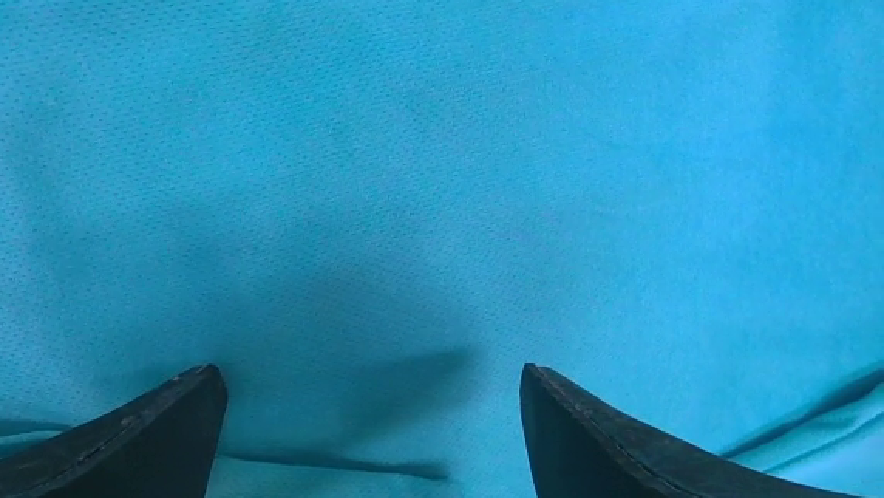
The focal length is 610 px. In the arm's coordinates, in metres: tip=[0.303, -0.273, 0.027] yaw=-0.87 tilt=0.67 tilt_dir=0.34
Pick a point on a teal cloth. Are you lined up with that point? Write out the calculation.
Teal cloth: pixel (367, 172)
Spot straight below the gripper: (362, 365)
Gap right in the picture ≈ 0.001 m
Gap up in the picture ≈ 0.050 m
Picture right, in the arm's axes = (cos(yaw), sin(yaw)) = (cos(-0.87), sin(-0.87)) = (0.645, -0.764)
Picture up, in the arm's axes = (-sin(yaw), cos(yaw)) = (0.764, 0.645)
Move = gap right × picture right + gap up × picture up = 0.001 × (0.645, -0.764) + 0.050 × (0.764, 0.645) = (0.039, 0.031) m
Goal = tip + move = (0.303, -0.273) + (0.039, 0.031) = (0.342, -0.242) m
Distance to move = √(0.039² + 0.031²) = 0.050 m
Lined up (within 0.02 m)? 0.050 ≥ 0.02, so no
